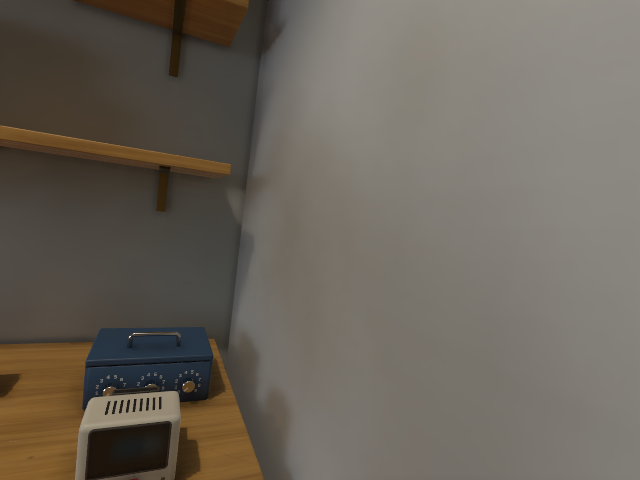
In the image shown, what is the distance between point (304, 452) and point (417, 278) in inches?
12.70

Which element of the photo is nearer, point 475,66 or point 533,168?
point 533,168

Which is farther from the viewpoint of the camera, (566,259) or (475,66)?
(475,66)

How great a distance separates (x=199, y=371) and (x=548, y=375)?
1.933 ft

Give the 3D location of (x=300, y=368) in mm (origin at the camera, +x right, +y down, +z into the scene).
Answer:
(-28, 184, 516)

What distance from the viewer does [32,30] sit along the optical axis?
0.74m

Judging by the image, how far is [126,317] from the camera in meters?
0.88

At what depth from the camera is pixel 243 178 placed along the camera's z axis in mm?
948

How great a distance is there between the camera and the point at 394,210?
1.122 feet

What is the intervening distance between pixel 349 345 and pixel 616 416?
9.99 inches

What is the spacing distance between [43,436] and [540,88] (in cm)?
71.5

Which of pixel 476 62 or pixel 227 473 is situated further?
pixel 227 473

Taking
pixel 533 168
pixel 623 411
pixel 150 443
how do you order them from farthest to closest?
pixel 150 443 → pixel 533 168 → pixel 623 411

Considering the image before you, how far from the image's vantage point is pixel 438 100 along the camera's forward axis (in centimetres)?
29.9

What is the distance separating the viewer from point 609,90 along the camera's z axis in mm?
183

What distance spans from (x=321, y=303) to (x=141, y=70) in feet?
2.36

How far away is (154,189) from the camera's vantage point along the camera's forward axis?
868 millimetres

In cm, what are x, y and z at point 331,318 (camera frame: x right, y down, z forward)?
(1.4, 9.6, 44.2)

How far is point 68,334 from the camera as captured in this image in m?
0.83

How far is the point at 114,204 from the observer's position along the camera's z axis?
83.8 cm

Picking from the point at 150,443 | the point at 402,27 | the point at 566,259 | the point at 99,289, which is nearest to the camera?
the point at 566,259

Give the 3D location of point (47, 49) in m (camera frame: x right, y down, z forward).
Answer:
(-0.569, -0.398, 0.754)

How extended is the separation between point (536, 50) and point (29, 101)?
3.039 feet
